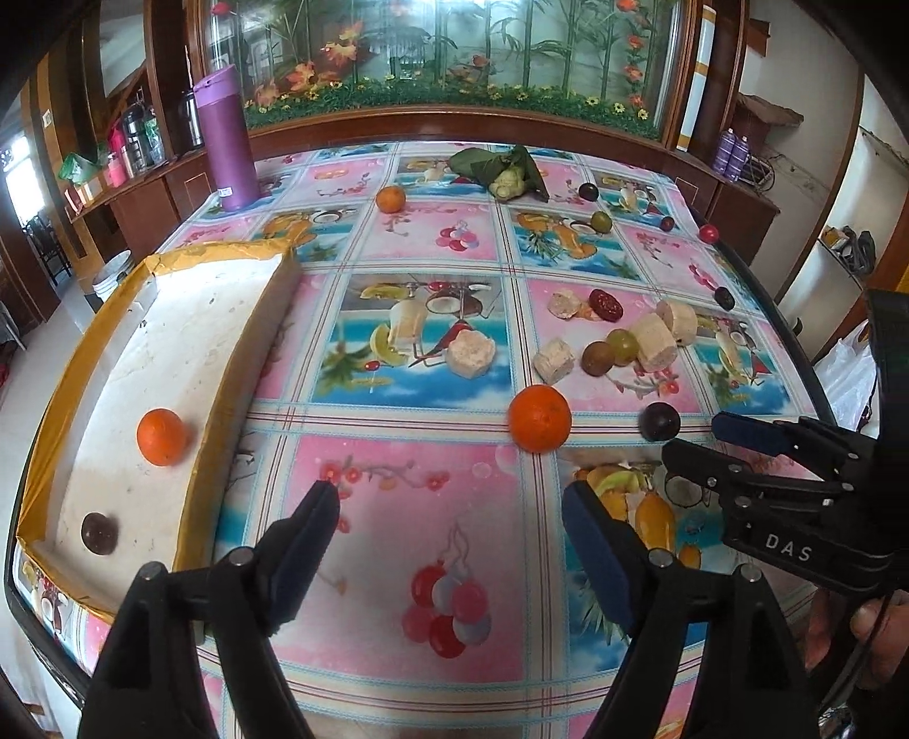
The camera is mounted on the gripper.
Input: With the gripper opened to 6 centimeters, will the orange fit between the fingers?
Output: yes
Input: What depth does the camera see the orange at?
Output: 16.8 centimeters
